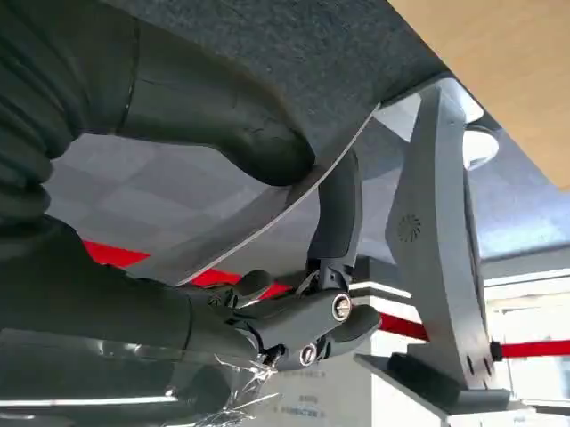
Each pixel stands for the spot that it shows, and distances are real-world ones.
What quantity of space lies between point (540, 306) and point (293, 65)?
2.929m

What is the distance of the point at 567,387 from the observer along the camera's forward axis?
2.718m

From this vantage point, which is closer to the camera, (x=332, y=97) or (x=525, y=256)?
(x=332, y=97)

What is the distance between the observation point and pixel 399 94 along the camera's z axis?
139.3 cm

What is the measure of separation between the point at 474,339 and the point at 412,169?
562mm

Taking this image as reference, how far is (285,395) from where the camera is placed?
136.63 inches

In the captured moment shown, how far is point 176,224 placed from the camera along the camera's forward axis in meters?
2.917

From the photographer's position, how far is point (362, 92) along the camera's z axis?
4.619 ft

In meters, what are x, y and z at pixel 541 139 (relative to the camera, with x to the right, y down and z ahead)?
(0.245, -0.072, 0.350)

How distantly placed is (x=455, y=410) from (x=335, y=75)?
107.9cm

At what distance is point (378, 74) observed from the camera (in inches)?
51.85

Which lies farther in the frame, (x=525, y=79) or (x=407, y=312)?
(x=407, y=312)

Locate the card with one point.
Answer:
[266, 209]

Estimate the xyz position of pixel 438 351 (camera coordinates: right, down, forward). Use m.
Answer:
(0.421, 0.380, 1.019)

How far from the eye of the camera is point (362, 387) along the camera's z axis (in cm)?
292.2

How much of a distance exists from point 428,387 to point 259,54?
112.0cm

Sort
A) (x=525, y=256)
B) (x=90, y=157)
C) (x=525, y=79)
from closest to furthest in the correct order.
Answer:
(x=525, y=79), (x=90, y=157), (x=525, y=256)

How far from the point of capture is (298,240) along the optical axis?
3065 millimetres
